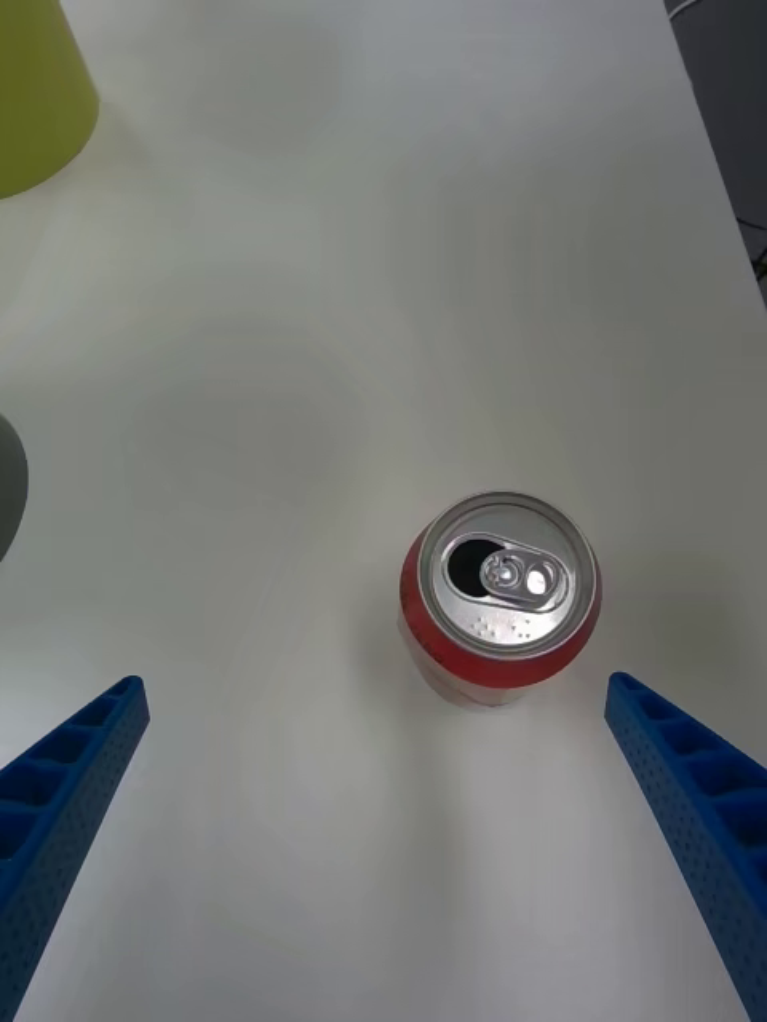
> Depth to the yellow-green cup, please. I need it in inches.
Approximately 16.7 inches.
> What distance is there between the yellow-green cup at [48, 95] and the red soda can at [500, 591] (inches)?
Just about 18.4 inches.
